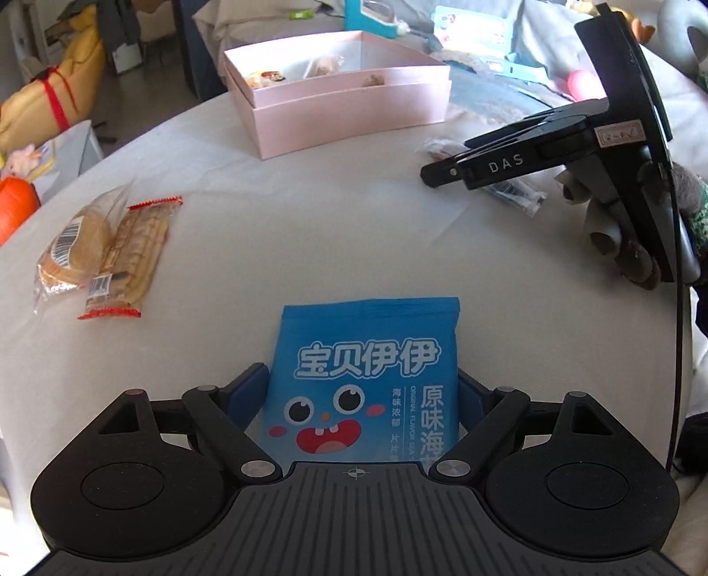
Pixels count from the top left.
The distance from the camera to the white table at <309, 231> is 21.5 cm.
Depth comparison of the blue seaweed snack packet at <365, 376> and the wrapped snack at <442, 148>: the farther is the wrapped snack.
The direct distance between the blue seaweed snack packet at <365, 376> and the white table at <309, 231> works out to 11.8 cm.
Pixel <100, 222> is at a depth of 16.0 cm.
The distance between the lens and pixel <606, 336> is 17.3 cm.
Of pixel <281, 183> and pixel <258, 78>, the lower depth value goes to pixel <281, 183>.
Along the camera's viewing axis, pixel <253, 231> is 21.4 cm out.
